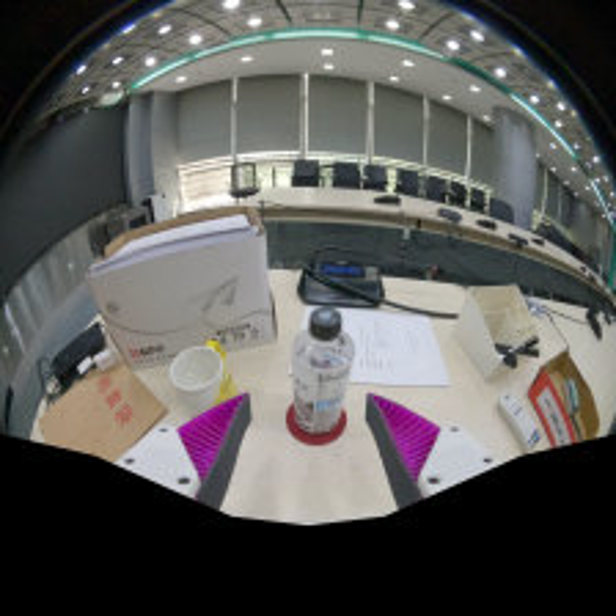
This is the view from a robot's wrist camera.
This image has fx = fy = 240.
From the lens, the bottle at (323, 356) is about 22.4 centimetres away.
To grasp the bottle at (323, 356), the gripper must open about 5.9 centimetres.
From the lens, the red disc at (303, 438) is about 30.1 centimetres away.
Seen from the camera, the box at (152, 309) lies at a depth of 32.1 centimetres.
The straight-line distance between the bottle at (323, 356) and the box at (152, 309) is 28.1 centimetres.
